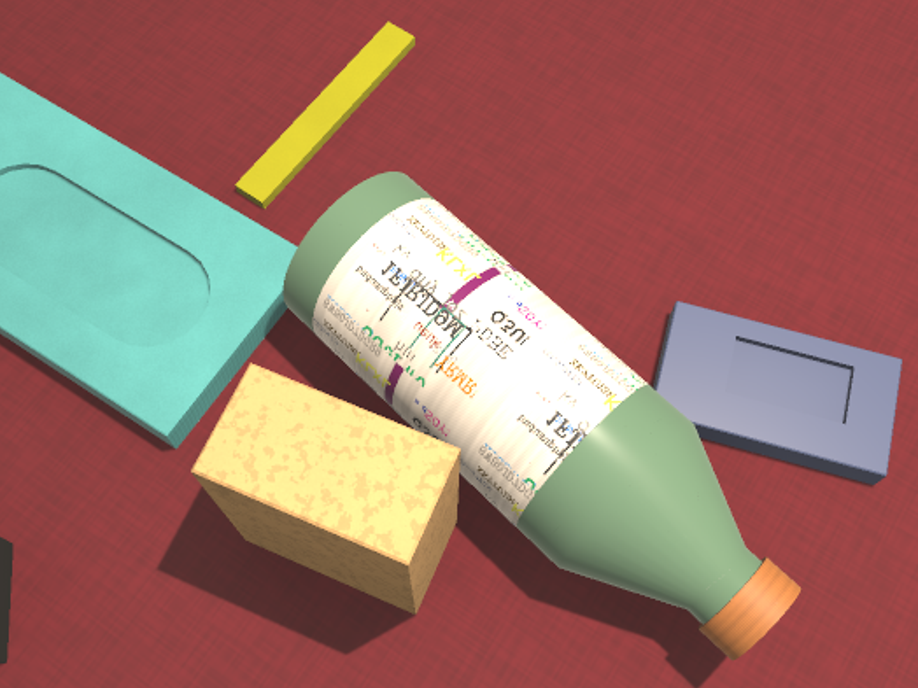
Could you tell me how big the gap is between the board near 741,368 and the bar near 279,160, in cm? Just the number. 15
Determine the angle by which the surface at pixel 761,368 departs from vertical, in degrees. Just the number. 90
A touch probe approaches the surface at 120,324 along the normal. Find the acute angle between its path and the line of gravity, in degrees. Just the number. 0
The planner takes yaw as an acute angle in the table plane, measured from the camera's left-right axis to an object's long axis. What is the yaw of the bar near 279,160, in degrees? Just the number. 55
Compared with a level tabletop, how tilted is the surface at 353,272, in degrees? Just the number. 30
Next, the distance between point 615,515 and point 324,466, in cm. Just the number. 8
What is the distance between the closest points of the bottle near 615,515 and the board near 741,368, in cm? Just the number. 1
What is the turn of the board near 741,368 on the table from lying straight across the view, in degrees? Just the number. 16
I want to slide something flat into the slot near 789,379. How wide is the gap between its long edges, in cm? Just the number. 2
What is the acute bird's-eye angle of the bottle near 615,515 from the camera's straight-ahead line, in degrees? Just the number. 47
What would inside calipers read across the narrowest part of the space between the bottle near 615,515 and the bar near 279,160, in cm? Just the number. 5
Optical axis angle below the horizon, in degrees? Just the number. 65
